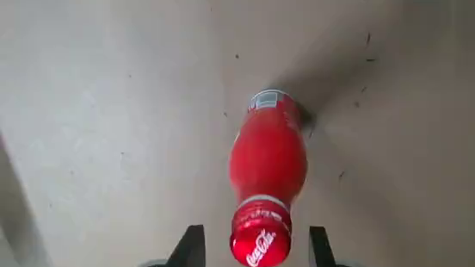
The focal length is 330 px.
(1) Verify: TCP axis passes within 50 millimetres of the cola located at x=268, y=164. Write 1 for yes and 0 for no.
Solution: 1
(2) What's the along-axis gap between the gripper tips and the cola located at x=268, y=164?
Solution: Around 34 millimetres.
